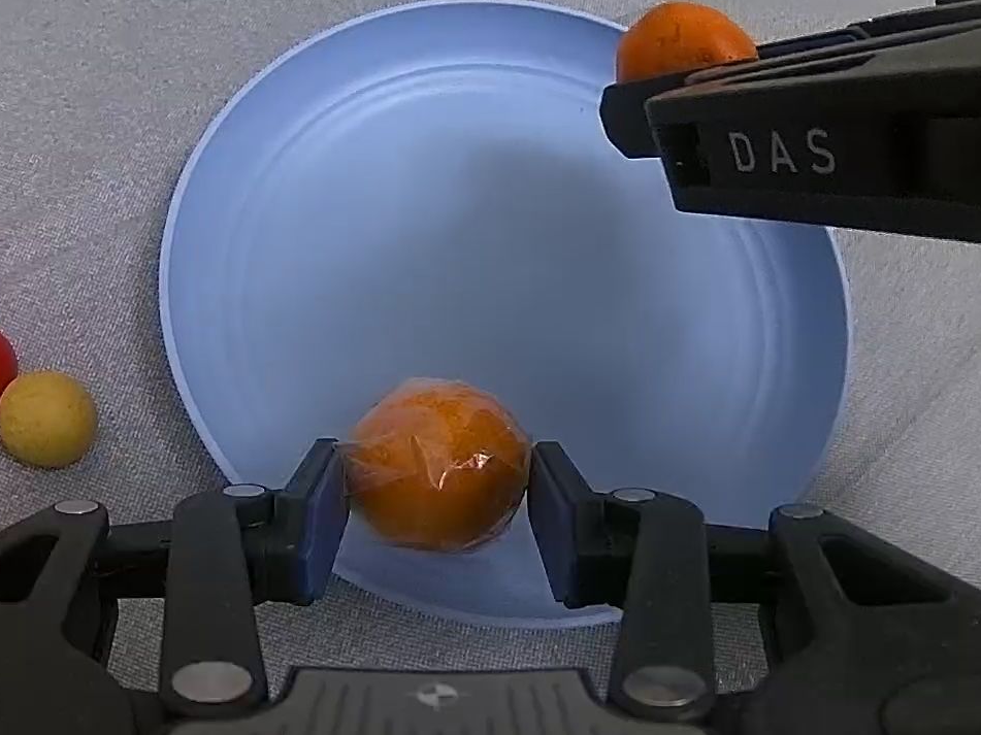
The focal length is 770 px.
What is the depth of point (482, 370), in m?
0.216
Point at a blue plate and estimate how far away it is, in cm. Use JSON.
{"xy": [464, 225], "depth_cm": 23.6}
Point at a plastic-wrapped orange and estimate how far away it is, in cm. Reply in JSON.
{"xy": [438, 462], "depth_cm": 13.3}
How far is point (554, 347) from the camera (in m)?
0.221
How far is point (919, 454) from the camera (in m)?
0.217
